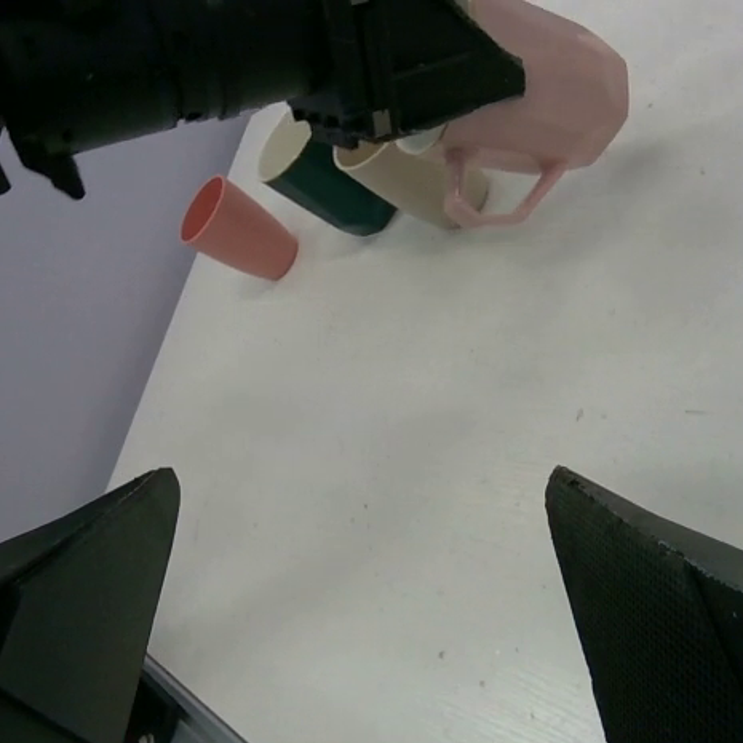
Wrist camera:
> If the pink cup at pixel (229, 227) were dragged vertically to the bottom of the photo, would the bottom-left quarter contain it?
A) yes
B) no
A)
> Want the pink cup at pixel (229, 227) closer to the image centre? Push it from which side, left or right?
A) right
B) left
B)
